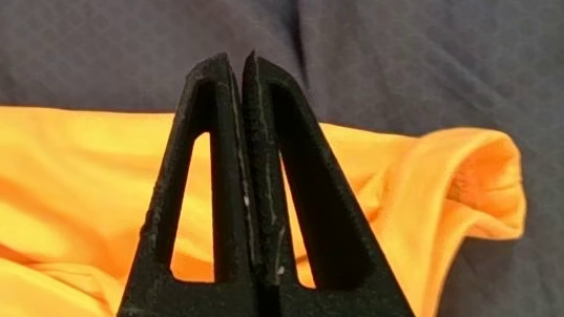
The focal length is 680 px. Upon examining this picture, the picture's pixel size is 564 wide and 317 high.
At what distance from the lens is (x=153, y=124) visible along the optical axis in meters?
0.279

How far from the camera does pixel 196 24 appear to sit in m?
0.285

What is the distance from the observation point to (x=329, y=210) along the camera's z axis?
100 millimetres

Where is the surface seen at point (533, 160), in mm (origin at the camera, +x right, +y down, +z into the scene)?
(91, 0, 267)

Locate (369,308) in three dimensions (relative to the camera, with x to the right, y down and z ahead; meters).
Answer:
(0.010, 0.017, 0.084)

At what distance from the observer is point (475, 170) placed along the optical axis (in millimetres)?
259

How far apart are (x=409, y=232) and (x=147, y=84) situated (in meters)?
0.124

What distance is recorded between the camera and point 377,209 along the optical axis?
261mm

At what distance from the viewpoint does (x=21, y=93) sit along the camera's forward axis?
0.297 metres

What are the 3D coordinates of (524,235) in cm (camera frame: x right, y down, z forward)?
(8.7, 2.7, 26.8)

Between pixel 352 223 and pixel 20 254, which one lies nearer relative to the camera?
pixel 352 223

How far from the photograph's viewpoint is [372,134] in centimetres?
26.4

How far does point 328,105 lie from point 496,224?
0.074m

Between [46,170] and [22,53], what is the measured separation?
0.198ft

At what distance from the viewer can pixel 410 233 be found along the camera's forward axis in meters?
0.251

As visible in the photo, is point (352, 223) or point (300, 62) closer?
point (352, 223)

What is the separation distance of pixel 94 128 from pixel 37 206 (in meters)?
0.041

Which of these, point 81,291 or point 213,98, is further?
point 81,291

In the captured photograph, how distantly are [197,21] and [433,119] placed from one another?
103 mm

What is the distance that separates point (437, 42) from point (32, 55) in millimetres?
175

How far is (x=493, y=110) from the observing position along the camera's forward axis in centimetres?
26.8
